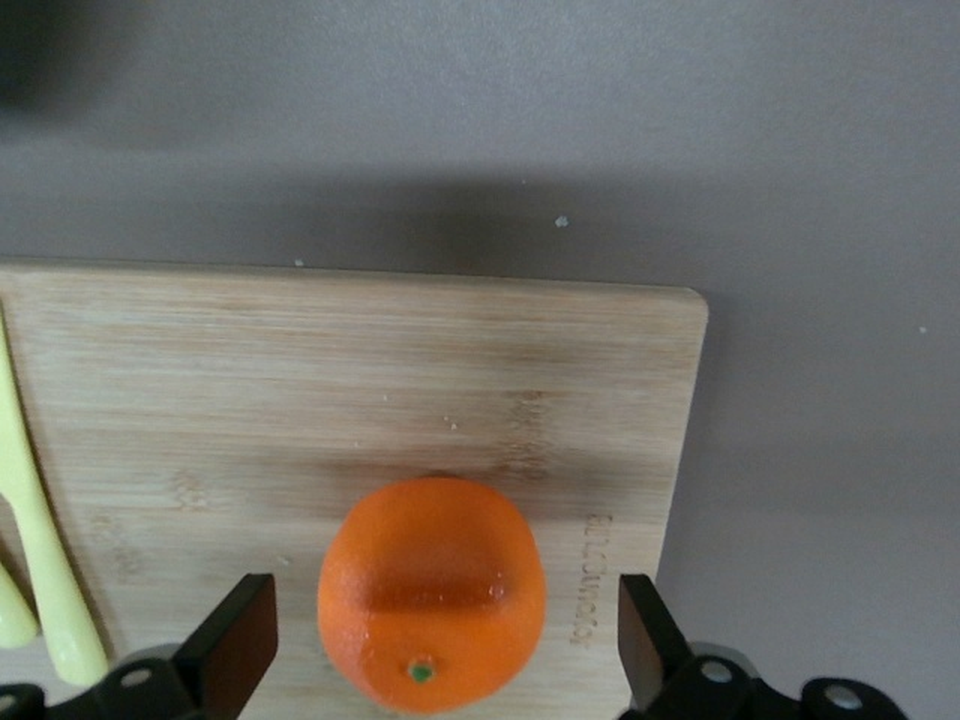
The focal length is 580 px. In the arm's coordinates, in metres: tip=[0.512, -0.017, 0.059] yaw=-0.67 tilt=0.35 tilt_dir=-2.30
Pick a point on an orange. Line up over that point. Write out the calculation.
Orange: at (432, 587)
Going straight down, the gripper lands at: (449, 576)
Gap right in the picture ≈ -0.005 m
Gap up in the picture ≈ -0.003 m
Picture right, in the arm's axes = (cos(yaw), sin(yaw)) = (cos(-0.67), sin(-0.67)) = (0.784, -0.621)
Picture up, in the arm's axes = (-sin(yaw), cos(yaw)) = (0.621, 0.784)
Move = gap right · picture right + gap up · picture up = -0.005 · (0.784, -0.621) + (-0.003) · (0.621, 0.784) = (-0.006, 0.001) m
Target = tip + move = (0.512, -0.017) + (-0.006, 0.001) = (0.506, -0.016) m
Distance to move = √((-0.006)² + 0.001²) = 0.006 m
Lined up to begin with (within 0.02 m)? 0.006 < 0.02, so yes
